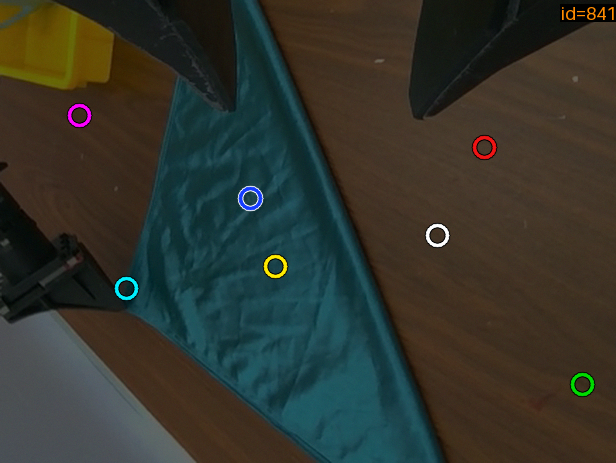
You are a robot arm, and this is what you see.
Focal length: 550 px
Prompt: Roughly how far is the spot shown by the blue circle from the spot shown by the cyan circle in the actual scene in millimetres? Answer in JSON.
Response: {"estimate_mm": 231}

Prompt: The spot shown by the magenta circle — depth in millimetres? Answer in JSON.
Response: {"estimate_mm": 710}

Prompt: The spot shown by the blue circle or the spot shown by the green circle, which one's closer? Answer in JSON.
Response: {"estimate": "spot shown by the green circle"}

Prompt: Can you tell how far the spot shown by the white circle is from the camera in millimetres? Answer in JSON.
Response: {"estimate_mm": 431}

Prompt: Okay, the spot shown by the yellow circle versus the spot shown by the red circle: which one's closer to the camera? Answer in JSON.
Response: {"estimate": "spot shown by the red circle"}

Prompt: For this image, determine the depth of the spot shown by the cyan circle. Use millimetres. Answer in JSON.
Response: {"estimate_mm": 669}

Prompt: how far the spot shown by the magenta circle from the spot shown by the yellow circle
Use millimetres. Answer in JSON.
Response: {"estimate_mm": 375}

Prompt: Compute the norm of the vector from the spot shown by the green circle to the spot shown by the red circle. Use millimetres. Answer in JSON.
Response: {"estimate_mm": 175}

